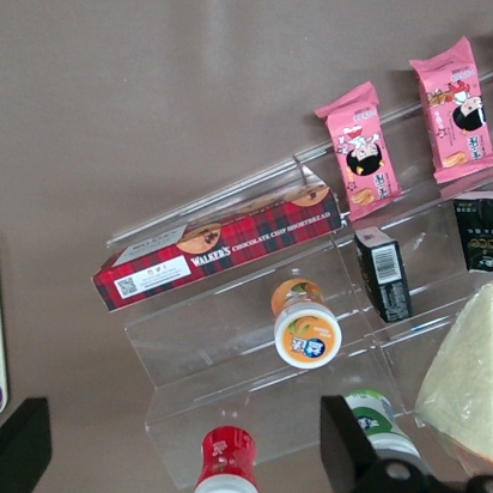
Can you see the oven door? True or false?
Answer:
False.
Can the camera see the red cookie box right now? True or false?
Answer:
True.
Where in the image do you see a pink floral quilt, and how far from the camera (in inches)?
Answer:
I don't see any pink floral quilt in this image.
